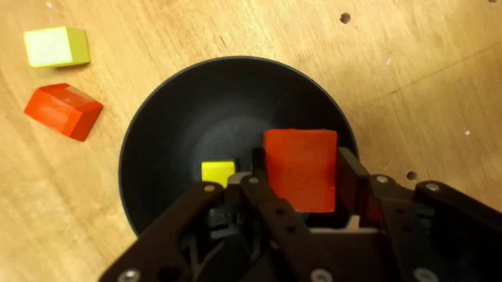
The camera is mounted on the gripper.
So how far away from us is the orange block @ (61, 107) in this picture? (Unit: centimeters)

23

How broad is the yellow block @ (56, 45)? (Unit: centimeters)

3

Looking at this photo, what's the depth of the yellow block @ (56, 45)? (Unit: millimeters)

228

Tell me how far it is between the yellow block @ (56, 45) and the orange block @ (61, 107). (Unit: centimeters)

5

